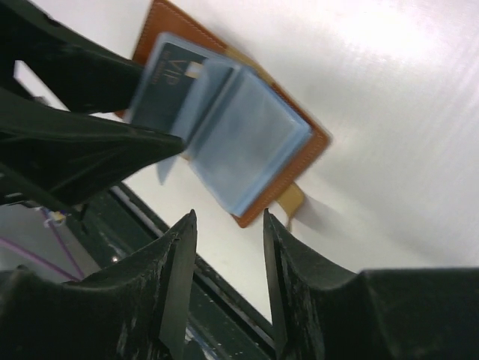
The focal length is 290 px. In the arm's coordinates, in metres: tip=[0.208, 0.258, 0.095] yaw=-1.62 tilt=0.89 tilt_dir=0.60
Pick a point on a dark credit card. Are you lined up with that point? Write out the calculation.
Dark credit card: at (178, 65)
Going straight down, the gripper lands at: (298, 190)
Gap right in the image: about -0.060 m
Gap up in the image: about 0.084 m
Image right, in the arm's axes = (cos(yaw), sin(yaw)) = (cos(-1.62), sin(-1.62)) = (-0.049, -0.999)
Image up, in the arm's axes = (-sin(yaw), cos(yaw)) = (0.999, -0.049)
Move = gap right * image right + gap up * image up = -0.060 * (-0.049, -0.999) + 0.084 * (0.999, -0.049) = (0.087, 0.056) m
Goal = tip + move = (0.208, 0.258) + (0.087, 0.056) = (0.295, 0.314) m
Distance to move = sqrt(0.087^2 + 0.056^2) = 0.103 m
Lined up (within 0.02 m)? 0.103 >= 0.02, so no
